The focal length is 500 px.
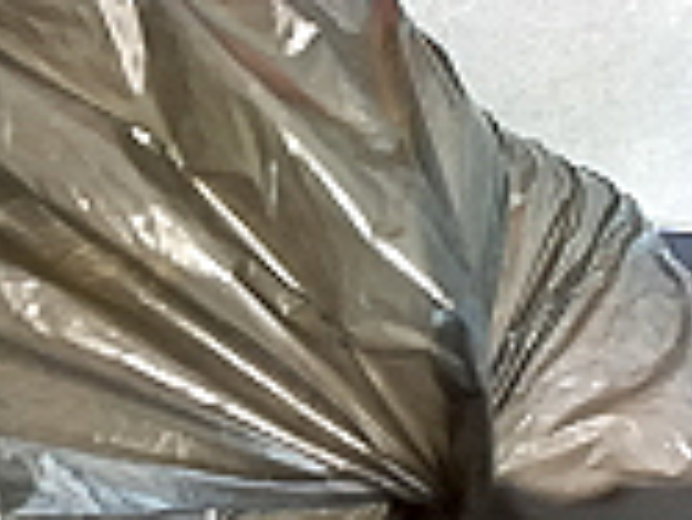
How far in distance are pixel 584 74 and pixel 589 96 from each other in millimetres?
36

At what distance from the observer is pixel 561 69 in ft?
2.625

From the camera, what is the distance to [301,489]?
0.124 m

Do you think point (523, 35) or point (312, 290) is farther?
point (523, 35)

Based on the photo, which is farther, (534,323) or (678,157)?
(678,157)

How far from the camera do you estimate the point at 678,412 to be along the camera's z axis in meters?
0.135

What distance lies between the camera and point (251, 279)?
129 millimetres

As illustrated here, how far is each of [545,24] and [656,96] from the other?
257 mm

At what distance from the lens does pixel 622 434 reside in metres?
0.130

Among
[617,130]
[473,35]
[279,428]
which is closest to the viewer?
[279,428]

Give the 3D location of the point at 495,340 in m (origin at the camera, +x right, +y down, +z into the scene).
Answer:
(0.039, 0.021, 0.132)

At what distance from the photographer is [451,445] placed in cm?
12.3

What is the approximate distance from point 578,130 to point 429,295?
812 millimetres

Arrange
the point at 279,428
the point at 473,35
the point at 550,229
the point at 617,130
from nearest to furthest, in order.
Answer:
the point at 279,428, the point at 550,229, the point at 473,35, the point at 617,130

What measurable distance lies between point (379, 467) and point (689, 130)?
40.51 inches

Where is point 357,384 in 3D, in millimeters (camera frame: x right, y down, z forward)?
(3, 31, 125)

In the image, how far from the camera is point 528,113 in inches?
30.88

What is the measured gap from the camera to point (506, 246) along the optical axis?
139 millimetres

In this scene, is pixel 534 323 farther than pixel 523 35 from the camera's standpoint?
No

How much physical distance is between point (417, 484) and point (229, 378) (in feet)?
0.172

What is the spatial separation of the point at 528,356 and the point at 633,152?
882 millimetres

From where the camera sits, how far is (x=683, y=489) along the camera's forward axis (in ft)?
0.429

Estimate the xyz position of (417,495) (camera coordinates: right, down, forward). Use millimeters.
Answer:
(17, 57, 121)
